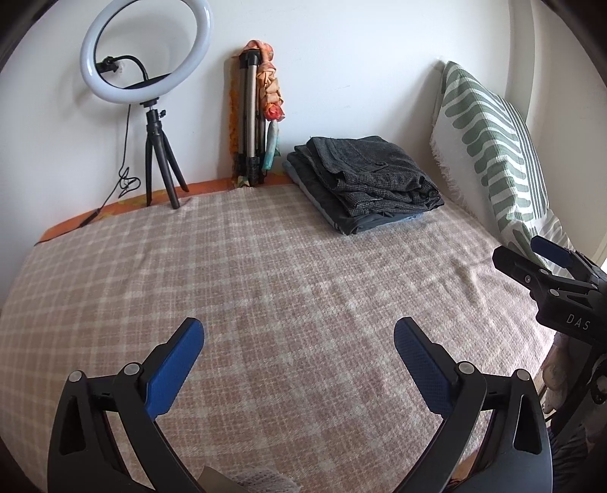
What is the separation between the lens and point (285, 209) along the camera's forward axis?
1.381 ft

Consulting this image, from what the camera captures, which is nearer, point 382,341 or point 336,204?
point 382,341

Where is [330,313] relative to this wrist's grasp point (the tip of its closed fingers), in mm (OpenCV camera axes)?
(36, 37, 131)

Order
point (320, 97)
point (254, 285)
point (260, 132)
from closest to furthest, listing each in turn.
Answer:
point (254, 285), point (260, 132), point (320, 97)

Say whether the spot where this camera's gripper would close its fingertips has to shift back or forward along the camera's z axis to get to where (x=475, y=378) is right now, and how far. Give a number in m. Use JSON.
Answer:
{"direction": "back", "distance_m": 0.077}

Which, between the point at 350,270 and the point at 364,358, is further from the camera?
the point at 350,270

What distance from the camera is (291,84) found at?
16.79 inches

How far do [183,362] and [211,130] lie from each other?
19.73 inches

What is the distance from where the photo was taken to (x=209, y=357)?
0.206 m

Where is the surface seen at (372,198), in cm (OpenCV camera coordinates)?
(11.1, -8.1, 34.0)

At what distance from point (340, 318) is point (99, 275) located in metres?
0.366

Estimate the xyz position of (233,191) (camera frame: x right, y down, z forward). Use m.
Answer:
(-0.135, -0.123, 0.456)

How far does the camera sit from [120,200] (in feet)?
1.483

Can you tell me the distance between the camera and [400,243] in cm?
37.1

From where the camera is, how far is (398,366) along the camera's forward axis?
0.687 ft

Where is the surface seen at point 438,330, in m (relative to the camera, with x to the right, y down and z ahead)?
(0.173, 0.099, 0.242)

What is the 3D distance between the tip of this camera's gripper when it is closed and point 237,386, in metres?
0.124

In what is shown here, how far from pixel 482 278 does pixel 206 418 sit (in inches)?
17.48

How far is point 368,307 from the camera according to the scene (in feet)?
0.884

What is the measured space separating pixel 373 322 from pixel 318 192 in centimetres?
24.1

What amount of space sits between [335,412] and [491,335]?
246 millimetres

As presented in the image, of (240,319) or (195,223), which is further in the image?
(195,223)

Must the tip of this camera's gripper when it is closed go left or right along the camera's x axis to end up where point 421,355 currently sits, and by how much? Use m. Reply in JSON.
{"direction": "right", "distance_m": 0.049}

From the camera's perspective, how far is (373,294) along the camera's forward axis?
28.5cm

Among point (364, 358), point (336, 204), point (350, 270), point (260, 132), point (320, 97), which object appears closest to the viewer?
point (364, 358)

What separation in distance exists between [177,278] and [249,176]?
0.869ft

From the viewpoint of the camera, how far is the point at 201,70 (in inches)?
13.50
